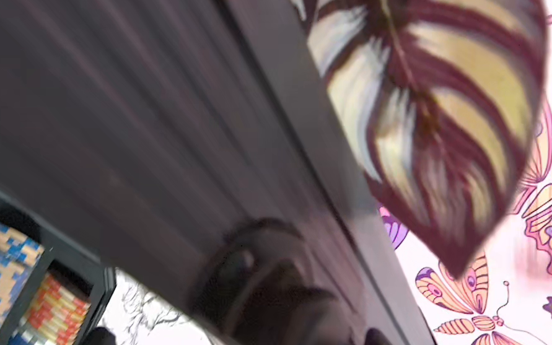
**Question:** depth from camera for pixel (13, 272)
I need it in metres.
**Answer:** 0.22 metres

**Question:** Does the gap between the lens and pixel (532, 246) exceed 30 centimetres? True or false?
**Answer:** true

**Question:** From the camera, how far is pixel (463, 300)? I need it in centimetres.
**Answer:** 73 centimetres

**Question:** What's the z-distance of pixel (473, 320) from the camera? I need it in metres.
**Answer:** 0.76 metres

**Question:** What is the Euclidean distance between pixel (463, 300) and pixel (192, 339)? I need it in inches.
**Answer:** 19 inches

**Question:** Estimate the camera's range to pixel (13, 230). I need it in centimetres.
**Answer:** 23 centimetres

